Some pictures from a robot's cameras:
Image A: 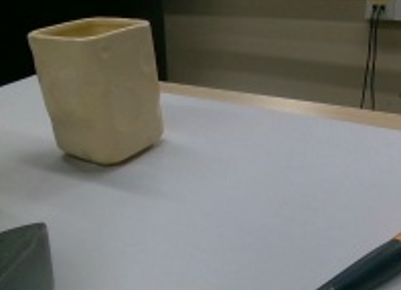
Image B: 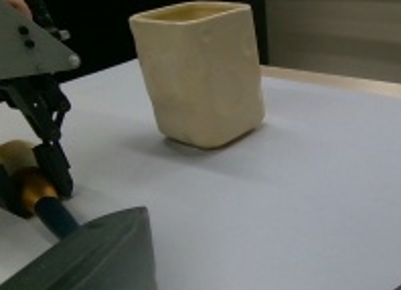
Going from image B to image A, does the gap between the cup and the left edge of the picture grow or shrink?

Shrink

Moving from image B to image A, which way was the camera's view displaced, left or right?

Right

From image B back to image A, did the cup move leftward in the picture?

Yes

